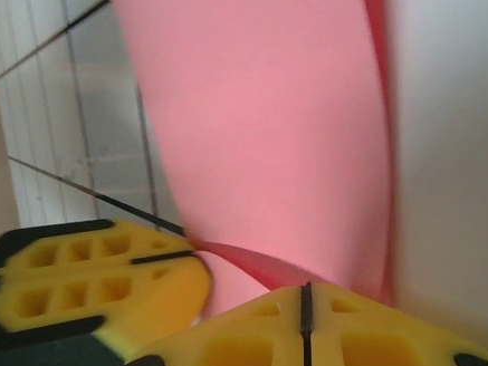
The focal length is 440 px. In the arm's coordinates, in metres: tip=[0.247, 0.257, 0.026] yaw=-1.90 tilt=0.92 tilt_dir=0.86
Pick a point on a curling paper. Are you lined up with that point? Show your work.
Curling paper: pixel (259, 86)
Where the gripper would land if lowered straight down: (352, 289)
Error right in the picture ≈ -0.026 m
Error up in the picture ≈ 0.046 m
Picture right, in the arm's axes = (cos(yaw), sin(yaw)) = (cos(-1.90), sin(-1.90)) = (-0.323, -0.946)
Picture up, in the arm's axes = (-sin(yaw), cos(yaw)) = (0.946, -0.323)
Move = error right × picture right + error up × picture up = -0.026 × (-0.323, -0.946) + 0.046 × (0.946, -0.323) = (0.052, 0.010) m
Target = tip + move = (0.247, 0.257) + (0.052, 0.010) = (0.299, 0.267) m
Length of the move = √(0.052² + 0.010²) = 0.053 m
Lined up (within 0.02 m)? 0.053 ≥ 0.02, so no
